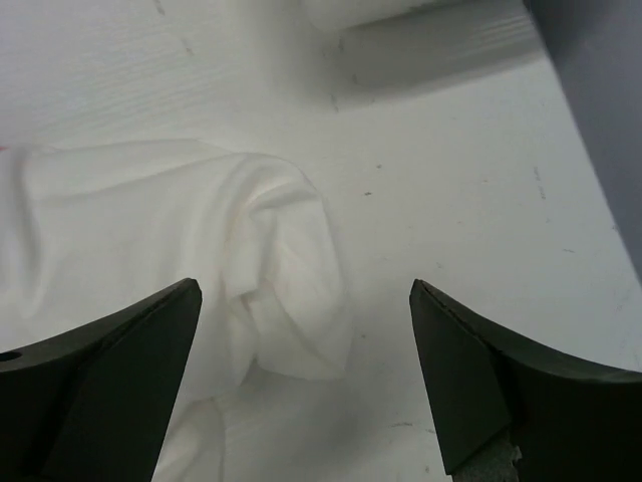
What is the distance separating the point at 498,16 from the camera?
0.311 metres

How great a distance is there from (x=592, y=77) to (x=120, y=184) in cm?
37.5

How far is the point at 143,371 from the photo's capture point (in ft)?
0.338

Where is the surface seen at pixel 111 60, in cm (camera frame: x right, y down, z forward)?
(-13.5, -12.0, 24.9)

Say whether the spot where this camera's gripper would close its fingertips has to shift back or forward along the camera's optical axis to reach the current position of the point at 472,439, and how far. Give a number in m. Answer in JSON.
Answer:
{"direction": "back", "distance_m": 0.058}

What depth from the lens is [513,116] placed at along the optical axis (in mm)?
307

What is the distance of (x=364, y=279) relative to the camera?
10.71 inches

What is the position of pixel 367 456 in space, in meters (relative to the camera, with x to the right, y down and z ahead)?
(0.031, 0.141, 0.263)

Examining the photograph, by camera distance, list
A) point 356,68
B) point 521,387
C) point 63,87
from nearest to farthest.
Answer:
point 521,387 < point 63,87 < point 356,68

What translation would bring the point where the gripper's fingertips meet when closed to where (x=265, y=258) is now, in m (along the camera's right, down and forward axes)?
(-0.031, -0.009, 0.109)

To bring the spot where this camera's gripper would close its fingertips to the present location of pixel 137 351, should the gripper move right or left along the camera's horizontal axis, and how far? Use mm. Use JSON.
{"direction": "left", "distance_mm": 40}

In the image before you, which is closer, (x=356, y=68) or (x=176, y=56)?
(x=176, y=56)

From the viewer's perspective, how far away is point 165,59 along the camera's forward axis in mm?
256

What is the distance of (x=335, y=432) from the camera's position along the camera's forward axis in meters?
0.260

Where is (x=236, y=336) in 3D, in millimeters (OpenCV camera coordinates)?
(-54, 57, 251)

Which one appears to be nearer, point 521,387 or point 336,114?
point 521,387

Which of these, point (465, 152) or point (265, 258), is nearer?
point (265, 258)

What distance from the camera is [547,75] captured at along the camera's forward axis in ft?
1.039

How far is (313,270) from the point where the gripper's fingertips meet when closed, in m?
0.116

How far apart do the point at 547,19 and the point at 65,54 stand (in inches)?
14.40

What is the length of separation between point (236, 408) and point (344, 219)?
0.142 meters

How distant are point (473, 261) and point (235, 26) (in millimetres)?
238

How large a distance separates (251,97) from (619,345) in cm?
34.2

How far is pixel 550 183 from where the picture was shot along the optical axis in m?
0.310

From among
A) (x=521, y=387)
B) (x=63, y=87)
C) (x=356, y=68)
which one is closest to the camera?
(x=521, y=387)

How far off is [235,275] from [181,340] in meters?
0.125

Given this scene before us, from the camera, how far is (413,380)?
10.77 inches
